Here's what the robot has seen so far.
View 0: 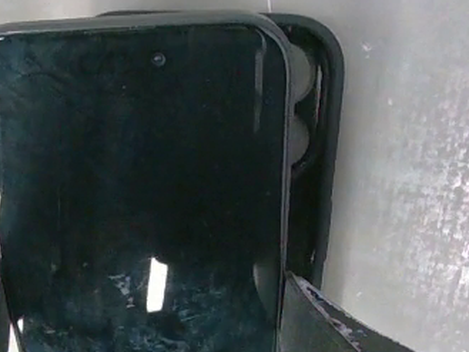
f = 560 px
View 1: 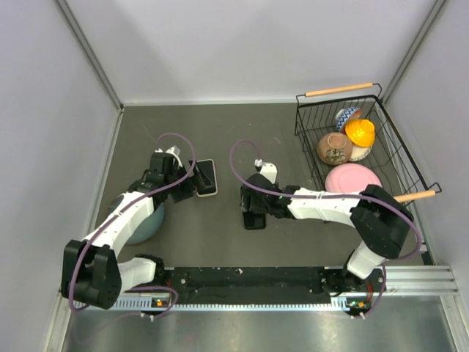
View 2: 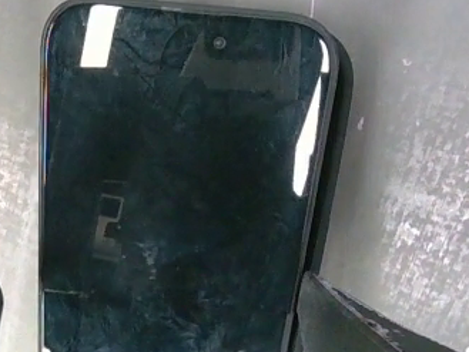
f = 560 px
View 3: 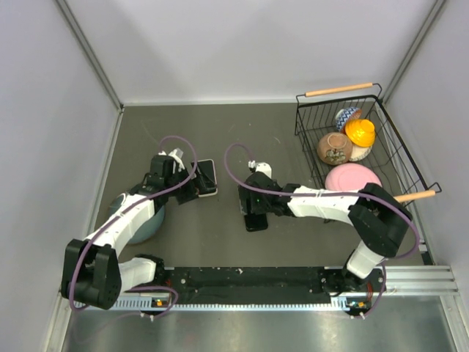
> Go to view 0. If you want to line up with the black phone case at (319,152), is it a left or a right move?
right
